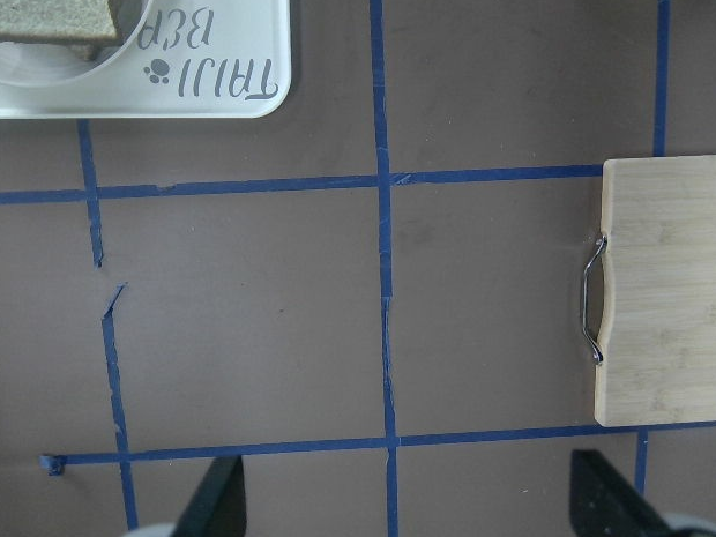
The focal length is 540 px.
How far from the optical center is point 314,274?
0.47 meters

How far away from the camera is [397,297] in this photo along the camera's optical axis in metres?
0.47

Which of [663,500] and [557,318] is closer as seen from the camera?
[557,318]

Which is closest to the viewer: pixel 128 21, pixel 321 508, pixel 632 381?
pixel 128 21

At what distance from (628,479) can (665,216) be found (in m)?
0.25

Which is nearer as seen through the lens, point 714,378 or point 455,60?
point 455,60

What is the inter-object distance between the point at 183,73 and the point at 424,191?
21.9cm

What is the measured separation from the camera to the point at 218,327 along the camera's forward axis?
469 mm

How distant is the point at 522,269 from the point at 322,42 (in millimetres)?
255

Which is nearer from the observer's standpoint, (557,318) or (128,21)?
(128,21)

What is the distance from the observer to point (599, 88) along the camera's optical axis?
0.45 meters

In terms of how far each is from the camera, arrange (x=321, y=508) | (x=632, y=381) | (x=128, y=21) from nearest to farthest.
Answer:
(x=128, y=21), (x=632, y=381), (x=321, y=508)

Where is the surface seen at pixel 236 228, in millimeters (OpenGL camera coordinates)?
(-103, 34, -457)

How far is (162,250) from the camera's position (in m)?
0.46

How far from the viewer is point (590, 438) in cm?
49.8

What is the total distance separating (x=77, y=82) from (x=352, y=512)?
17.52 inches

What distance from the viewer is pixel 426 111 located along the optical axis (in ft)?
1.47

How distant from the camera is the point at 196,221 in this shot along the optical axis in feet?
1.49

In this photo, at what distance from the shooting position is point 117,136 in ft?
1.45

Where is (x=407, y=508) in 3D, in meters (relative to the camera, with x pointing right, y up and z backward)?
(0.046, -0.227, -0.507)

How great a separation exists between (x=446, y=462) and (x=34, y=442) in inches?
14.75

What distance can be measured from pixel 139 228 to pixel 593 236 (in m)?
0.39

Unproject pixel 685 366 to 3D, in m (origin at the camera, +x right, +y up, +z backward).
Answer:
(0.290, -0.087, -0.471)
